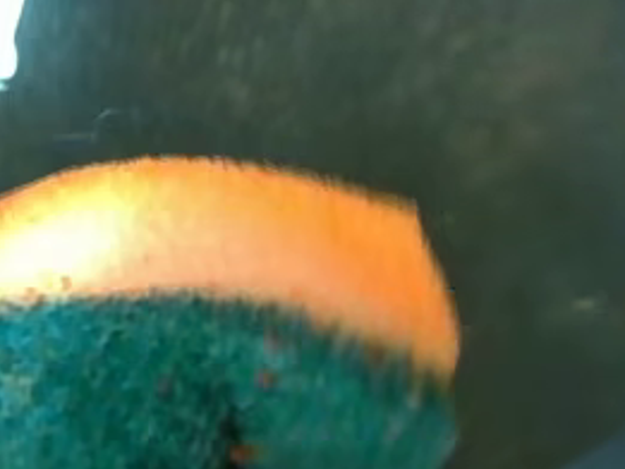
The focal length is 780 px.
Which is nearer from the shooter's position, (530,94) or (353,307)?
(353,307)

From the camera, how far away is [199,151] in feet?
0.482

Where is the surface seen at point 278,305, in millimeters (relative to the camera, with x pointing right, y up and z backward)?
(-3, -6, -71)

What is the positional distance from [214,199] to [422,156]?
0.085 meters

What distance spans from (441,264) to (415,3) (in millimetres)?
50

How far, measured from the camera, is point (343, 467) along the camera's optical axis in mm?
76

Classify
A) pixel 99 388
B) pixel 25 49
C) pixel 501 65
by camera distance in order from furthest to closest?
pixel 501 65
pixel 25 49
pixel 99 388

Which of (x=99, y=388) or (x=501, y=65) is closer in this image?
(x=99, y=388)

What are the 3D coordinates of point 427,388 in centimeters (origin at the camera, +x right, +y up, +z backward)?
(1.1, -1.5, -7.9)

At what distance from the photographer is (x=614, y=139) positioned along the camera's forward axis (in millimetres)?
164

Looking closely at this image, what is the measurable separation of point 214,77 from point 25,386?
0.299 feet

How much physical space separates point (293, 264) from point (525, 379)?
10.2cm

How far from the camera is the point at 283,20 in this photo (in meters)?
0.149

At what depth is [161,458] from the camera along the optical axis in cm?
6.7

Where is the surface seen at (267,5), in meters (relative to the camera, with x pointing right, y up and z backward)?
(-0.009, 0.043, -0.148)

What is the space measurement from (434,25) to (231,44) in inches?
1.52

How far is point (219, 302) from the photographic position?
0.069m

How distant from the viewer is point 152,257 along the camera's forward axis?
7.0cm

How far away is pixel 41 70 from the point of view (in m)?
0.139

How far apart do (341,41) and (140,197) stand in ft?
0.279

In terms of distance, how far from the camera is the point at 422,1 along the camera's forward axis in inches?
6.06

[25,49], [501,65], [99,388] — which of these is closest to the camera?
[99,388]
